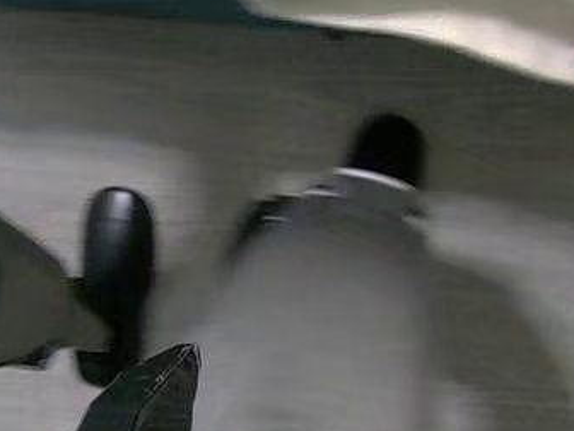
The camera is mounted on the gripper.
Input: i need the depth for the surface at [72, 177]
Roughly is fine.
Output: 0.70 meters.
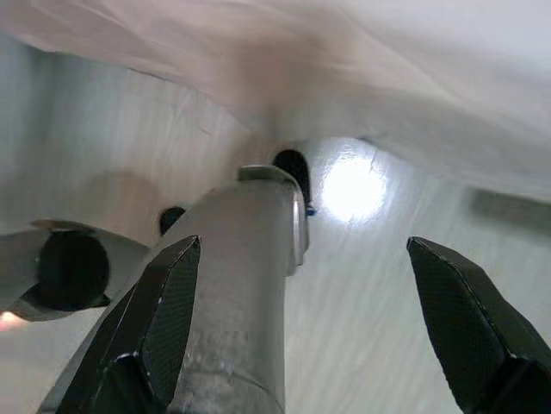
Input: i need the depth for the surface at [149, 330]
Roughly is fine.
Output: 0.07 meters.
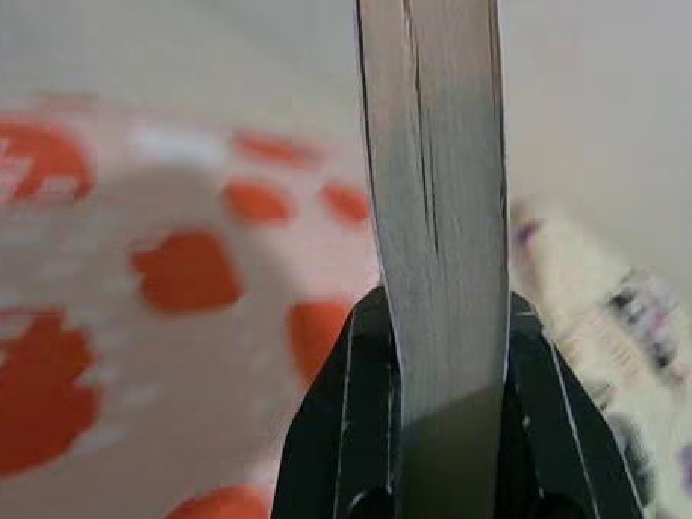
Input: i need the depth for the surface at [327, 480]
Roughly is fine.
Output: 0.07 meters.
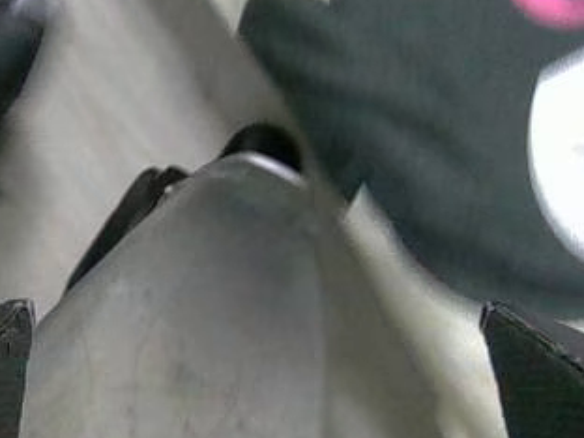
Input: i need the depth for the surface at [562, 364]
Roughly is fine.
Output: 0.10 meters.
